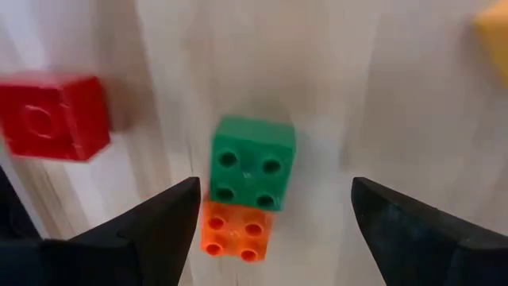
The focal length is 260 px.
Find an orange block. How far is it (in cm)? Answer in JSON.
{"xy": [236, 225], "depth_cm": 11.0}
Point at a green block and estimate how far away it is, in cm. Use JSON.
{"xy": [252, 144], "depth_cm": 9.3}
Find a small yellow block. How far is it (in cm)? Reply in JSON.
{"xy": [490, 22], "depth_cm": 8.1}
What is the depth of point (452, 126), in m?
0.11
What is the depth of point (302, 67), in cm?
10.3
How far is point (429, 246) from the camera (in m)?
0.07
